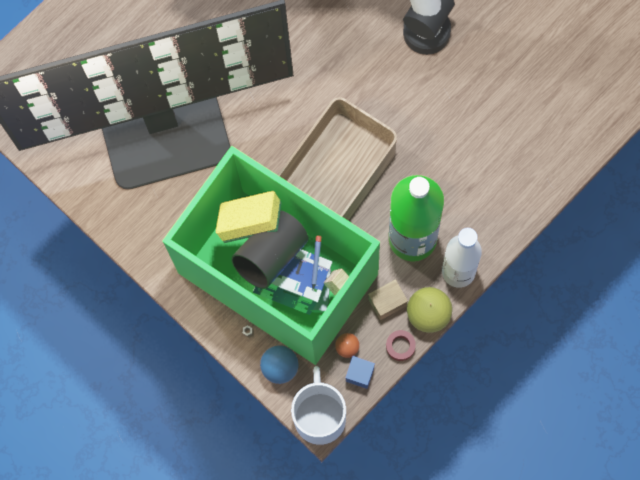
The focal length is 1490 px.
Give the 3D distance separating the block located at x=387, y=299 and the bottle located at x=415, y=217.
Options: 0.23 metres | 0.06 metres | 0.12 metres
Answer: 0.23 metres
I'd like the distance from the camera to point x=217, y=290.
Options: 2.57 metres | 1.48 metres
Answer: 2.57 metres
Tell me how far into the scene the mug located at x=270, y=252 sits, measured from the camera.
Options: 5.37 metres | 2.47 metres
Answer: 2.47 metres
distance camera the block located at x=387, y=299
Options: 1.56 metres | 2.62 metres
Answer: 2.62 metres
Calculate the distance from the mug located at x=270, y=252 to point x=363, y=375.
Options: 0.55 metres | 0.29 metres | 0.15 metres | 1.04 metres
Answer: 0.29 metres
